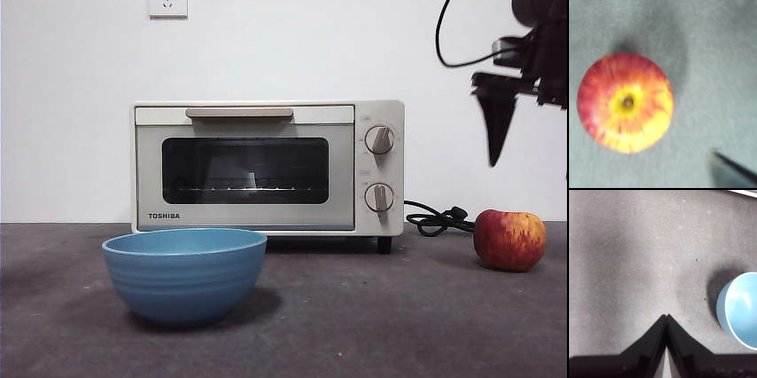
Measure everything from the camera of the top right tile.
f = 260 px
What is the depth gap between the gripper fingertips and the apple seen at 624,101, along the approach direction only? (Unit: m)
0.057 m.
